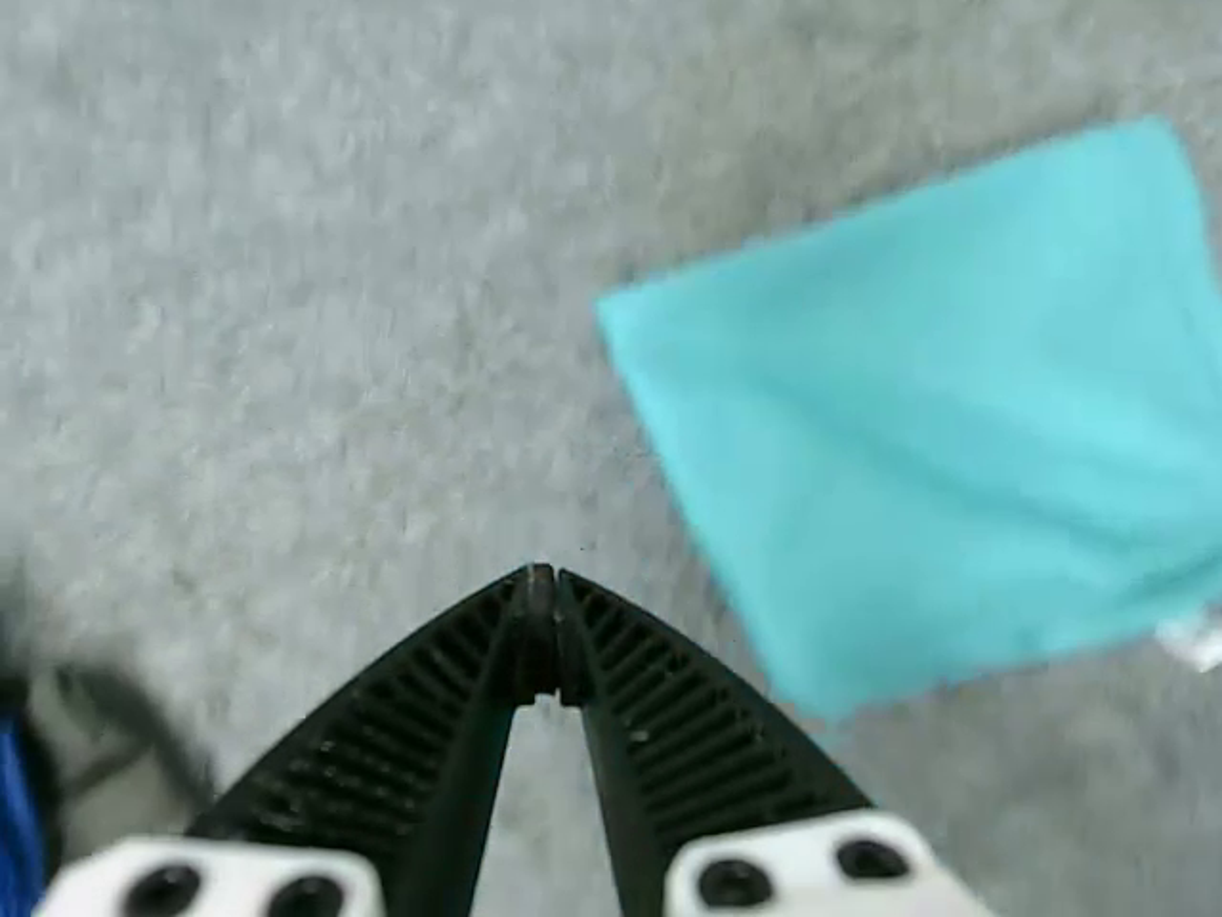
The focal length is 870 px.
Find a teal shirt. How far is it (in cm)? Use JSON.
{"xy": [953, 402], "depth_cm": 25.0}
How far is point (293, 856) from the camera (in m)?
0.07
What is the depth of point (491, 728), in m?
0.11
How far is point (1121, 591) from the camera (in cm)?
24.6
